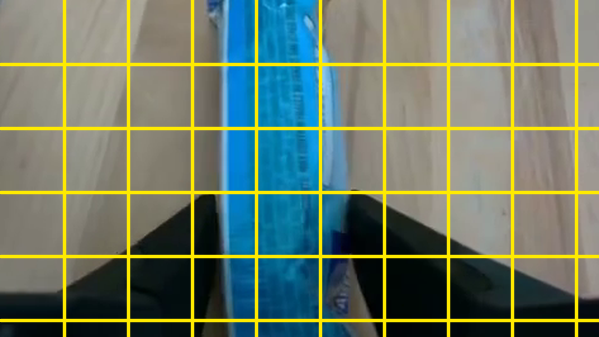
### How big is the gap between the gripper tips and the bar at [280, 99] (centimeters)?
3.5

